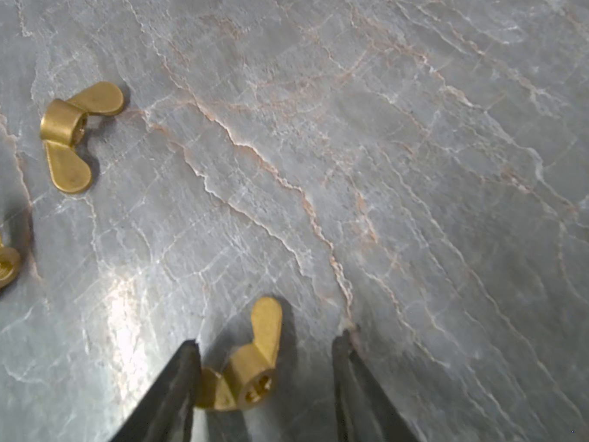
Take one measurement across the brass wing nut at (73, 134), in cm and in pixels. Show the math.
Physical span ≈ 4.5 cm
Edge pixels: (53, 182), (95, 84)
Span in the image = √((95 − 53)² + (182 − 84)²) = 107 px
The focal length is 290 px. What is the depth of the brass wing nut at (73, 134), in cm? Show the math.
Distance from the camera = focal length × physical span / span in the image = 290 × 4.5 / 107 = 12.2 cm
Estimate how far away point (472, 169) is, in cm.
11.0
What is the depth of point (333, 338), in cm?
10.0
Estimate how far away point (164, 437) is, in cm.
7.7
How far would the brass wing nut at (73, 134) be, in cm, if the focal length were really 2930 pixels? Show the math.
Distance from the camera = focal length × physical span / span in the image = 2930 × 4.5 / 107 = 123.2 cm
